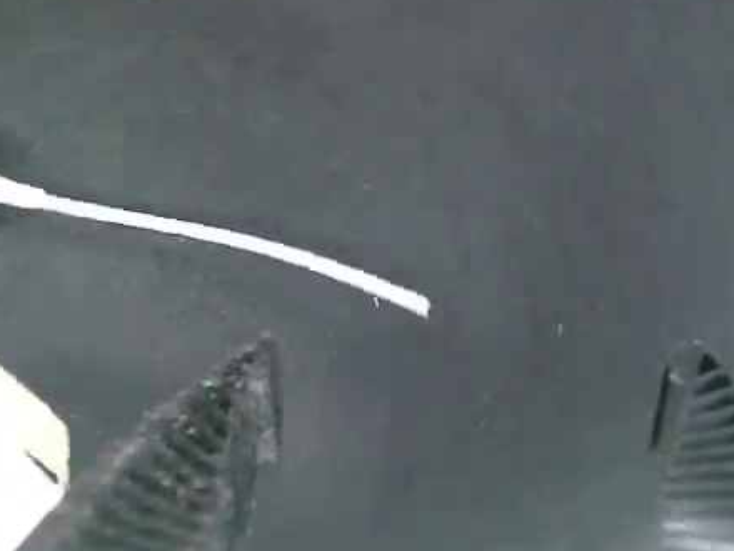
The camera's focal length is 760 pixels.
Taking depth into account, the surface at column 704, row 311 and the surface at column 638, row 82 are 8 cm apart.
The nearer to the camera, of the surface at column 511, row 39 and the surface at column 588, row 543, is the surface at column 511, row 39.
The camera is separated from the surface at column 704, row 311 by 25 cm.
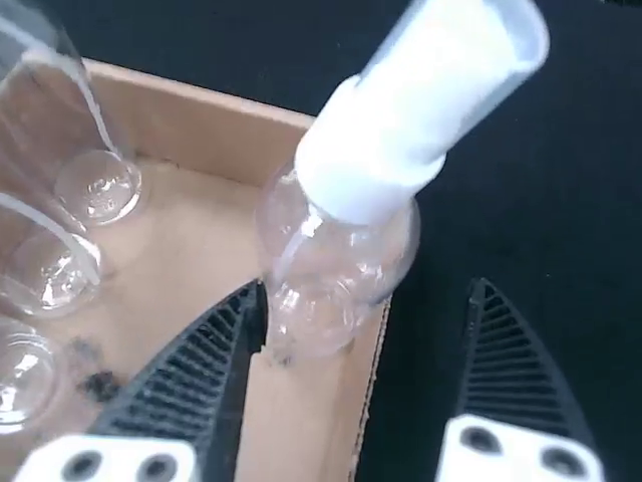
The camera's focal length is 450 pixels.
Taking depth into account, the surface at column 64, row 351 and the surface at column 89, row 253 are 4 cm apart.
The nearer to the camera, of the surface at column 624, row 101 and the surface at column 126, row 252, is the surface at column 126, row 252.
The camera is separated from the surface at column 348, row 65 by 24 cm.
